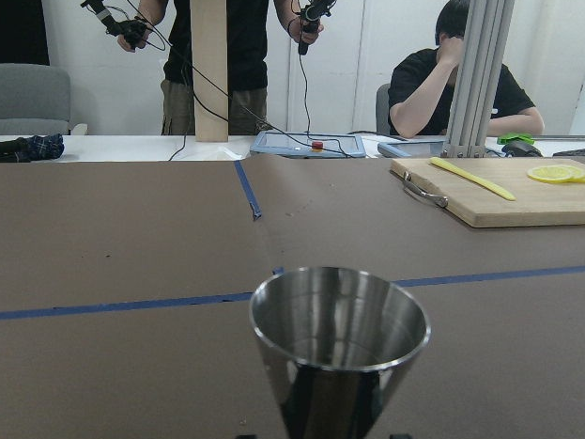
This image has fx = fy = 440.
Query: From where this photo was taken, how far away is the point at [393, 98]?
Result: About 58.9 inches.
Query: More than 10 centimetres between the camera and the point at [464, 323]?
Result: Yes.
